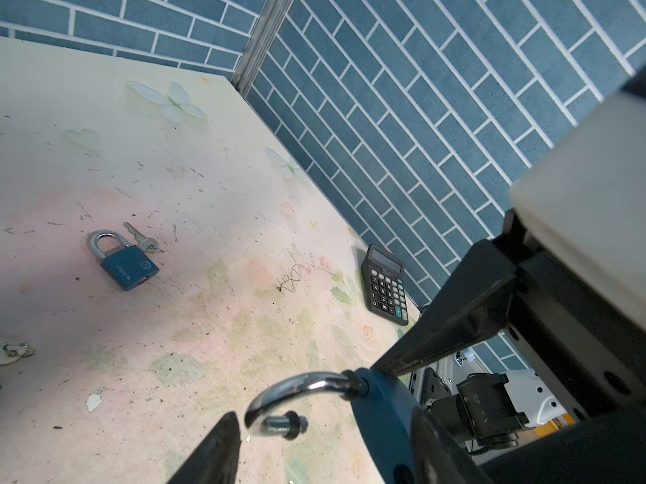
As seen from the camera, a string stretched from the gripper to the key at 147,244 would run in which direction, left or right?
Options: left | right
left
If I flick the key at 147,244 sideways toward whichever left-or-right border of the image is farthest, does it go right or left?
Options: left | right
right
